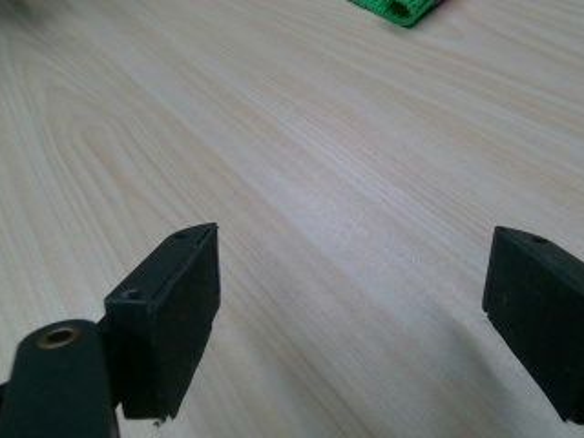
depth at the surface at (362, 90):
0.180 m.
the surface at (135, 291) observed depth:
0.067 m.
the surface at (229, 170) / the surface at (283, 73) distance:
0.065 m.
lens-to-surface at (522, 192) distance:
0.133 m.
the surface at (229, 170) z-depth:
0.165 m.
real distance the surface at (442, 135) to the surface at (362, 90):
0.045 m.
the surface at (573, 199) camera distance:
0.128 m.
the surface at (442, 135) z-depth:
0.155 m.
